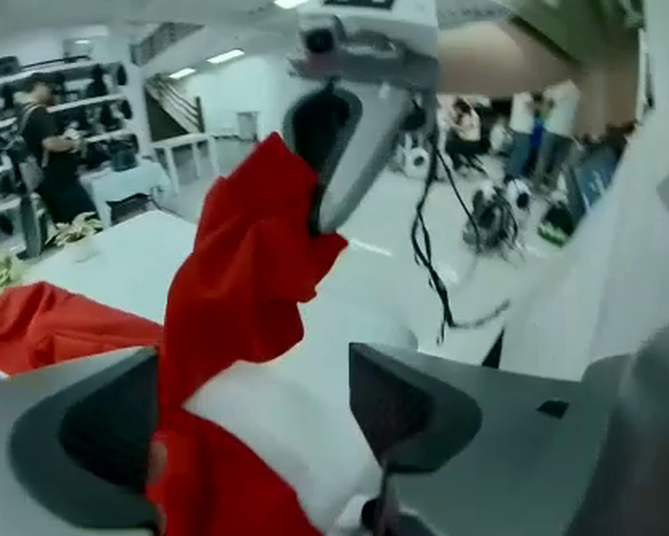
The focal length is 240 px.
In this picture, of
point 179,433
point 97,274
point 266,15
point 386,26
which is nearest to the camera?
point 386,26

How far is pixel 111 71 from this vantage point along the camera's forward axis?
1.321m

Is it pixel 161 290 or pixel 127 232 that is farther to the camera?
pixel 127 232

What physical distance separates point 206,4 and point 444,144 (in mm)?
4181

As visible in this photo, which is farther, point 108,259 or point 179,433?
point 108,259

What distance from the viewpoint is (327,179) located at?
124mm

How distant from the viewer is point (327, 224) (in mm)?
127

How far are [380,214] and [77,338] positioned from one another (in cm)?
248.2

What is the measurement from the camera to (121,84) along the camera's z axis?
1460 millimetres

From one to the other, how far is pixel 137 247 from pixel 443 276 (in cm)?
175.4

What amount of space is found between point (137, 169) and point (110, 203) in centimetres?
39.3

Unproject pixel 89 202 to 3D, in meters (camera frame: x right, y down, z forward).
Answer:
(-1.911, -0.467, 1.241)

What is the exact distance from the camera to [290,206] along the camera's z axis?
0.123 meters

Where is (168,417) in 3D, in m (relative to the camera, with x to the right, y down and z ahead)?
(-0.122, 0.127, 0.153)

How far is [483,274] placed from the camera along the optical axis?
1.702m

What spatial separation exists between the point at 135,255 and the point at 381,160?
16.61 inches

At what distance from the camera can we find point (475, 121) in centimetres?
327.7

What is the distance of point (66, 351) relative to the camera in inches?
5.62

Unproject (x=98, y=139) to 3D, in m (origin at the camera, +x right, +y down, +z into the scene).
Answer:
(-2.444, -1.330, 1.545)

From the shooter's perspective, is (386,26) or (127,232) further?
(127,232)

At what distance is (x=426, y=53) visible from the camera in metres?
0.118

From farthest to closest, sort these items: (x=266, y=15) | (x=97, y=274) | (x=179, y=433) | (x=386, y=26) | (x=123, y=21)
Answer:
1. (x=266, y=15)
2. (x=123, y=21)
3. (x=97, y=274)
4. (x=179, y=433)
5. (x=386, y=26)

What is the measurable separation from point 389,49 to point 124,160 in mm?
2414
